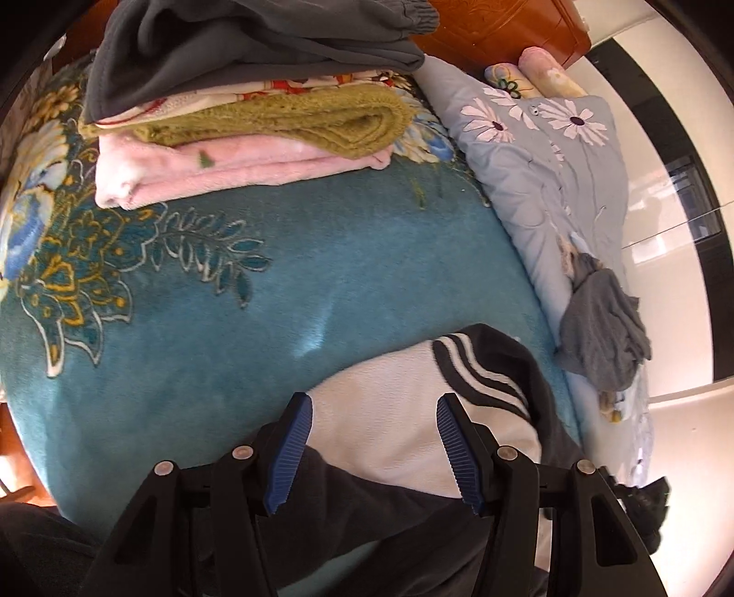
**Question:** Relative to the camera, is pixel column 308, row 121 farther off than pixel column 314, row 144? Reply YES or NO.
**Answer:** NO

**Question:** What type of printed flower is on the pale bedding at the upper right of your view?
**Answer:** Daisy

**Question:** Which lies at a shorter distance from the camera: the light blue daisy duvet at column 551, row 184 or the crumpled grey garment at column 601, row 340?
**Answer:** the crumpled grey garment

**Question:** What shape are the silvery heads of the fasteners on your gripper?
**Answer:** Round

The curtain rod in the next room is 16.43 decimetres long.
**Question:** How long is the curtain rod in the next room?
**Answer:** 16.43 decimetres

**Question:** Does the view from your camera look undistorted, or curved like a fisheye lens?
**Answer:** Curved, like a fisheye

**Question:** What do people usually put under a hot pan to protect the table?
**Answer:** A trivet

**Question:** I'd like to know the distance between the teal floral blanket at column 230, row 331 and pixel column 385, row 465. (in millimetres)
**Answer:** 155 mm

